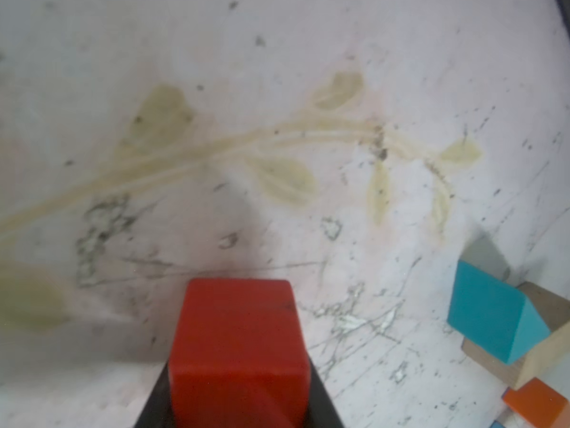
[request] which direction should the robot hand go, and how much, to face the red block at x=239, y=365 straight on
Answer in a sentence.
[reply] Correction is 0 mm right and 28 mm up.
